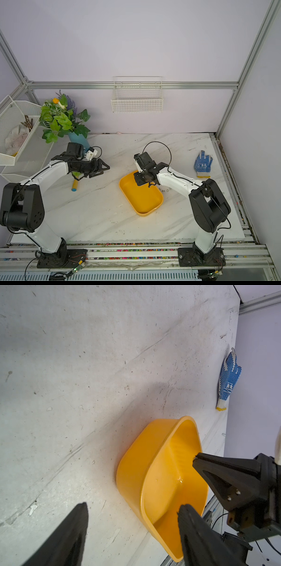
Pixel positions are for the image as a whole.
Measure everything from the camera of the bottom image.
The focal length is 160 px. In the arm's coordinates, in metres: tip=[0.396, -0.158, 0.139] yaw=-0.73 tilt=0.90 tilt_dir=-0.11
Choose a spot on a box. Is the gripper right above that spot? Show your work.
Box: at (133, 460)
Where the gripper would land: (62, 472)
Offset right in the image ≈ 0.082 m
Offset up in the image ≈ 0.004 m
Image right, in the arm's axes = (cos(yaw), sin(yaw)) = (cos(-0.73), sin(-0.73)) = (0.745, -0.667)
Image up, in the arm's axes = (-sin(yaw), cos(yaw)) = (0.667, 0.745)
Move = offset right × image right + offset up × image up = 0.082 × (0.745, -0.667) + 0.004 × (0.667, 0.745) = (0.064, -0.052) m
New position = tip + move = (0.396, -0.158) + (0.064, -0.052) = (0.460, -0.210) m
Length of the move = √(0.064² + (-0.052)²) = 0.082 m
Lined up (within 0.02 m)? 0.082 ≥ 0.02, so no
